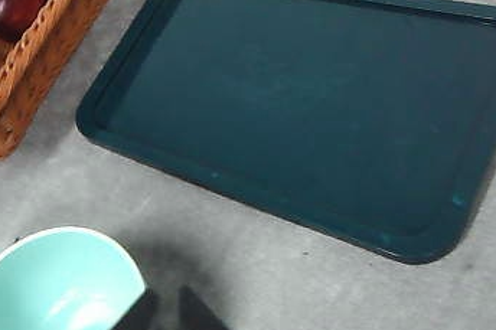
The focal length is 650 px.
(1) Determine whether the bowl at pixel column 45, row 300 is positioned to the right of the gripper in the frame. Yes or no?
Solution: No
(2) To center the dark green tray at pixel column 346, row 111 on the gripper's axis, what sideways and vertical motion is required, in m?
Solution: 0.108 right; 0.045 down
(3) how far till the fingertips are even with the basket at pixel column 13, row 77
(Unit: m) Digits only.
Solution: 0.325
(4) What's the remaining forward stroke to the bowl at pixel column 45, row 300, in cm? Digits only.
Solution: 22.7
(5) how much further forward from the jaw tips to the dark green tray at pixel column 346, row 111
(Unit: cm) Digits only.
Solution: 26.6
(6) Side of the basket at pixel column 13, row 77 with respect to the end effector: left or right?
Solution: left
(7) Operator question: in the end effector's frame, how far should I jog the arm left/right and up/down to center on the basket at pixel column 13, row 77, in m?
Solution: 0.102 left; 0.039 down
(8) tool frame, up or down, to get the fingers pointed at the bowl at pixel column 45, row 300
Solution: down
